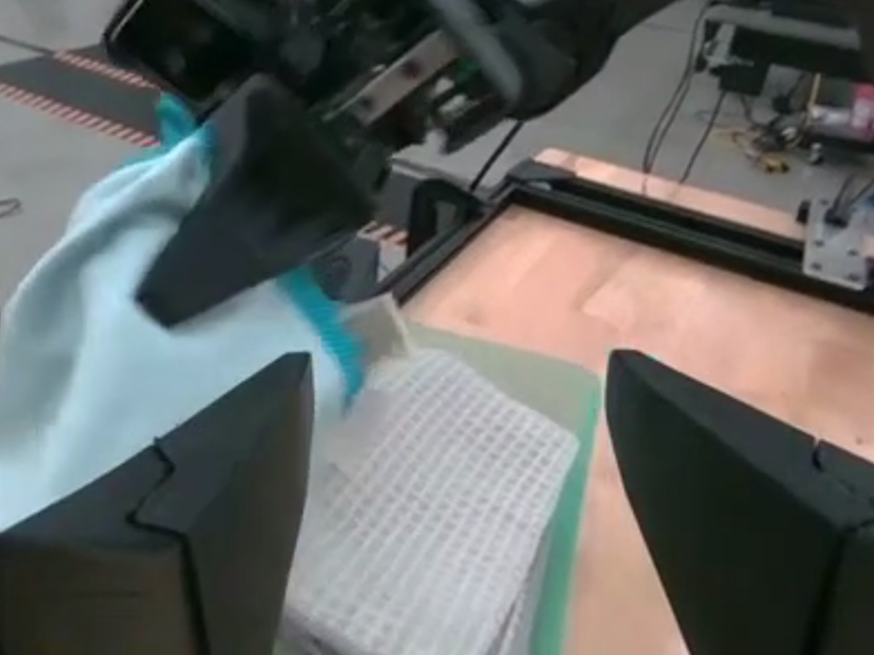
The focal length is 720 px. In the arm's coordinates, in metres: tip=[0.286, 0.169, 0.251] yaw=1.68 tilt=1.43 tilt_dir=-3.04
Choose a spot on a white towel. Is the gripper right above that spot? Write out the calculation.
White towel: at (426, 502)
Spot straight below the gripper: below the picture
Error right in the picture ≈ 0.013 m
Error up in the picture ≈ 0.129 m
Picture right, in the arm's axes = (cos(yaw), sin(yaw)) = (cos(1.68), sin(1.68)) = (-0.109, 0.994)
Picture up, in the arm's axes = (-sin(yaw), cos(yaw)) = (-0.994, -0.109)
Move = error right × picture right + error up × picture up = 0.013 × (-0.109, 0.994) + 0.129 × (-0.994, -0.109) = (-0.130, -0.001) m
Goal = tip + move = (0.286, 0.169) + (-0.130, -0.001) = (0.156, 0.168) m
Distance to move = √((-0.130)² + (-0.001)²) = 0.130 m
Lined up (within 0.02 m)? 0.130 ≥ 0.02, so no
